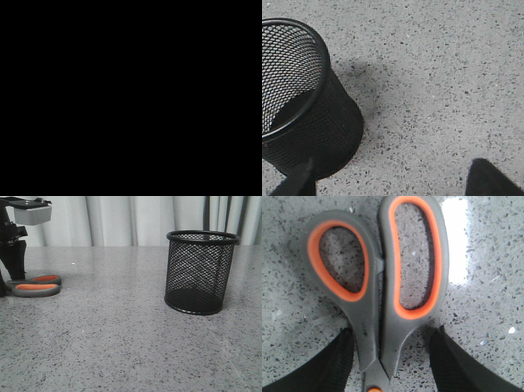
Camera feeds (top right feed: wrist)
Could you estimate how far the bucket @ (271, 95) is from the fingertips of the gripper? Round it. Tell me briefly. approx 22 centimeters
